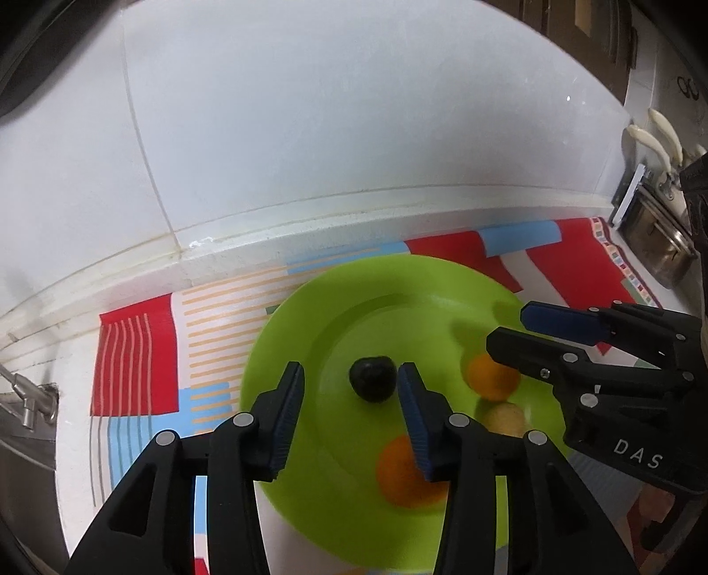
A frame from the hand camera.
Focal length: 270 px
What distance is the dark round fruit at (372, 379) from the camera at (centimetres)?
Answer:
14.2 centimetres
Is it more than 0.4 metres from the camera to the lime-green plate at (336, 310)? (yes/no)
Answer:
no
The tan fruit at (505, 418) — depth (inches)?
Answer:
4.9 inches
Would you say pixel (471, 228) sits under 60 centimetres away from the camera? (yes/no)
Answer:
yes
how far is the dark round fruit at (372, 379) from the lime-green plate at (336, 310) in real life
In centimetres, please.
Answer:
6.2 centimetres
